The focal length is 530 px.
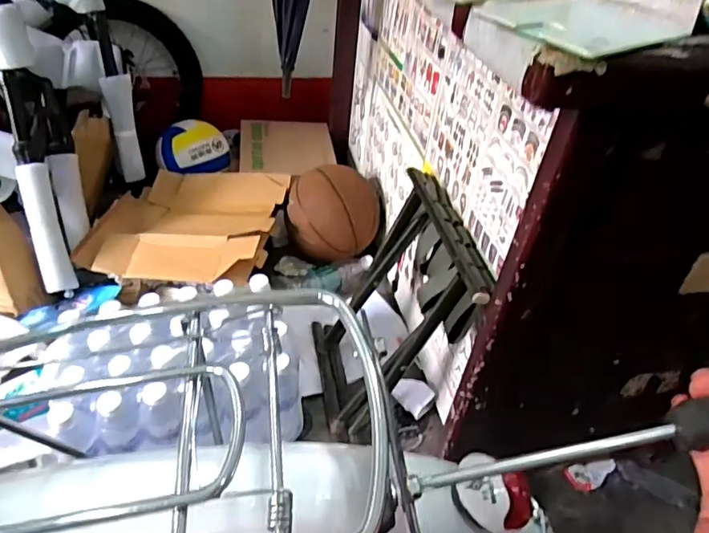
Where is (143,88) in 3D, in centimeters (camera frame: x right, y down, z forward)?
(-60.5, -50.9, 151.5)

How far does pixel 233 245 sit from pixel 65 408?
18.57 inches

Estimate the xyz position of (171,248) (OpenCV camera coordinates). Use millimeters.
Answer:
(-398, -39, 1150)

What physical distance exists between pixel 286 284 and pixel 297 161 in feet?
1.262

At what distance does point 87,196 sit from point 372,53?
30.29 inches

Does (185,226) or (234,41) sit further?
(234,41)

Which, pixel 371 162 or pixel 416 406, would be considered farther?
pixel 371 162

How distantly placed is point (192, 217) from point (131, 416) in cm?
57.8

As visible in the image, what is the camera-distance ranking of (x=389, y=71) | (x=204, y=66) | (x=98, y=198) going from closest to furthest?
(x=389, y=71) < (x=98, y=198) < (x=204, y=66)

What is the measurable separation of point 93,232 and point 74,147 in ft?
0.643

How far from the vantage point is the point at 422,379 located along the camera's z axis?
107.2 cm

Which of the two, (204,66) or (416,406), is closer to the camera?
(416,406)

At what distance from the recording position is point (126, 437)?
781 millimetres

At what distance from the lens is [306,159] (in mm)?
1471

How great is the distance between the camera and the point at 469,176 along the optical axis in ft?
2.651

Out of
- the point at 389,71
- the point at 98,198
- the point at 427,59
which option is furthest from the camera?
the point at 98,198

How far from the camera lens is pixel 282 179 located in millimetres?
1313

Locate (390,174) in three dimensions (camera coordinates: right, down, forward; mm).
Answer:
(81, -209, 1205)

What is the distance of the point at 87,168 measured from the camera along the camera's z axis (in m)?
1.262

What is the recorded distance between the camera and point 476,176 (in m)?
0.787

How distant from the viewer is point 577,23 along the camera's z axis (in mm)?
488

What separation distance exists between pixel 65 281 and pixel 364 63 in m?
0.881

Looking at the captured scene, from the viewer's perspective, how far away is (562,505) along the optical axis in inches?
36.62
